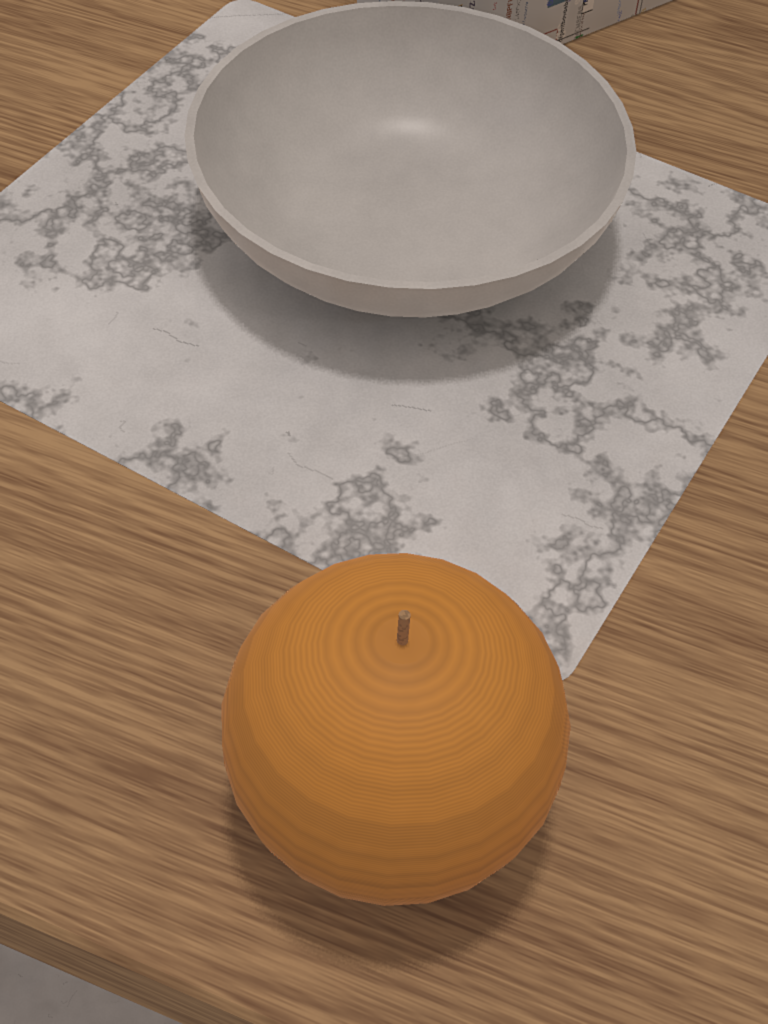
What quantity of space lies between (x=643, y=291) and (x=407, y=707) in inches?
9.25

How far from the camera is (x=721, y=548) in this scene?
16.68 inches

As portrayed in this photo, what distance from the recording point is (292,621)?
1.053 ft

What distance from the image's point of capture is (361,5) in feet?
1.684

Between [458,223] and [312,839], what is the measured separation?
26.0 centimetres

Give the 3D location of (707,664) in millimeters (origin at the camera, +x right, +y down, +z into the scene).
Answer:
(90, 43, 399)

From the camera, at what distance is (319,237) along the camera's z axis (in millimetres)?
493

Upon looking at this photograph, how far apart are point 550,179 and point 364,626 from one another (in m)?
0.246

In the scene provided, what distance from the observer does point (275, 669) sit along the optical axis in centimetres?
31.5

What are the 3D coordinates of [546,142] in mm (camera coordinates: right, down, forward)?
(58, -132, 510)

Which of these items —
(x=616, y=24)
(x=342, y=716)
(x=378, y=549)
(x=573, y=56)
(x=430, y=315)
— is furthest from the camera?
(x=616, y=24)

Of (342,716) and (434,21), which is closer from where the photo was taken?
(342,716)

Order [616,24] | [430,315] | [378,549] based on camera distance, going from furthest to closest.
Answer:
[616,24]
[430,315]
[378,549]

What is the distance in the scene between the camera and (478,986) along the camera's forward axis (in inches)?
13.46

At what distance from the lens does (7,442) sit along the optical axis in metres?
0.439

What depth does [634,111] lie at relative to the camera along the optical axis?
1.802 feet

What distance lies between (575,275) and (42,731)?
23.8 cm

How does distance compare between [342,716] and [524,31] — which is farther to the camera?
[524,31]

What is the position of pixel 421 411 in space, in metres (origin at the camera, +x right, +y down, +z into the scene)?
(0.012, -0.032, 0.452)

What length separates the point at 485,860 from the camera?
0.315 metres

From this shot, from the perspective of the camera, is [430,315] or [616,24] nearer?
[430,315]

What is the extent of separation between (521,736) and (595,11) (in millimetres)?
363

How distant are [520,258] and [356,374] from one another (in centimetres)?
7.4
